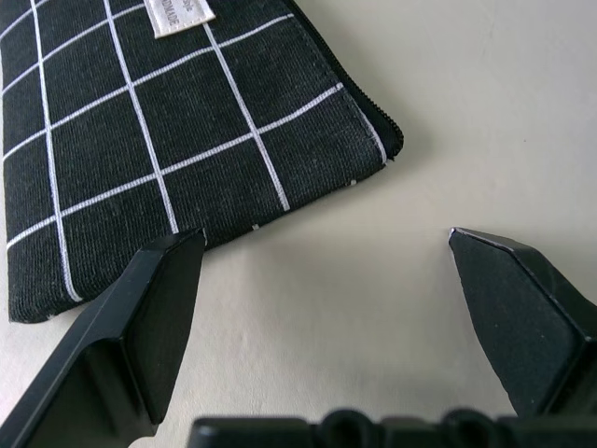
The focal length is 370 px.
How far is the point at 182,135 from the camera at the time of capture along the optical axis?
0.12 metres

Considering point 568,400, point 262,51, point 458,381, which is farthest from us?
point 262,51

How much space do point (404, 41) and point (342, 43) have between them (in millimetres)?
22

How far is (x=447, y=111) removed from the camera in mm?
120

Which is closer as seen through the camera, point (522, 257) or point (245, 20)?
point (522, 257)

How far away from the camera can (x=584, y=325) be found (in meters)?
0.06

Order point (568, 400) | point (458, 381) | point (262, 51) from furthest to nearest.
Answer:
point (262, 51)
point (458, 381)
point (568, 400)

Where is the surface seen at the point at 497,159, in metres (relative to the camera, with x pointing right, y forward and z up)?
(0.062, 0.113, 0.021)

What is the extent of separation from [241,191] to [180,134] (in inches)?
1.19

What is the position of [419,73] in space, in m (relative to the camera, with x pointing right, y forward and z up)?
(0.042, 0.125, 0.053)

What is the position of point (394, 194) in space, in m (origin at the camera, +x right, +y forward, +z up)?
(0.030, 0.114, 0.010)

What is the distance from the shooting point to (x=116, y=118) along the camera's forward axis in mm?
131

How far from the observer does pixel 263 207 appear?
0.11 m

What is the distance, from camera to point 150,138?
12.5 cm

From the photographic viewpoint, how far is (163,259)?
0.07m

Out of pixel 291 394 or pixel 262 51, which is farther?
pixel 262 51

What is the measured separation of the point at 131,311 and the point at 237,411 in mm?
58

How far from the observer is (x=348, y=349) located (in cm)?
10.4

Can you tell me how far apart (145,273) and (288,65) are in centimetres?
8.8

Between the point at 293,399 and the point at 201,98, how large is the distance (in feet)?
0.33

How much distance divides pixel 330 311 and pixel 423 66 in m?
0.09

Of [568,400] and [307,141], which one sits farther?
[307,141]

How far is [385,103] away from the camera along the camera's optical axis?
0.12 meters
